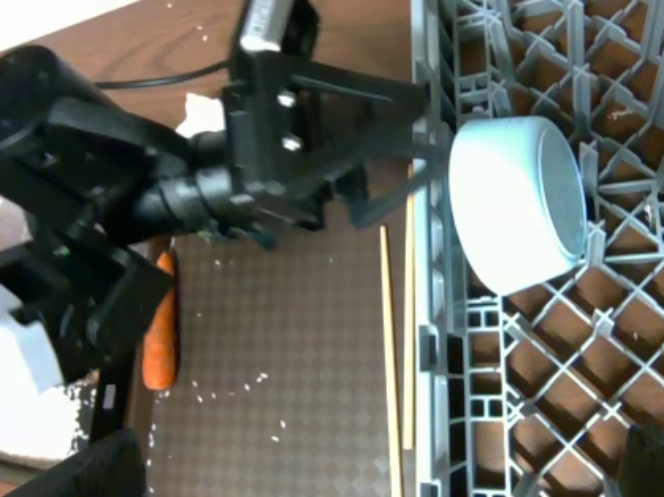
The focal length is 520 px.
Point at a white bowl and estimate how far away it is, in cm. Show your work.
Pixel: (517, 203)
Edge pixels: (501, 119), (534, 284)
Size in pixels = sqrt((534 - 501)^2 + (284 - 119)^2) = 168 px
Actual size: about 10.1 cm
Distance = focal length * actual size / size in pixels = 520 * 10.1 / 168 = 31.3 cm
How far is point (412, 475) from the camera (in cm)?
40.3
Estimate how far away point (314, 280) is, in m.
0.467
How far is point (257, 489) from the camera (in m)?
0.449
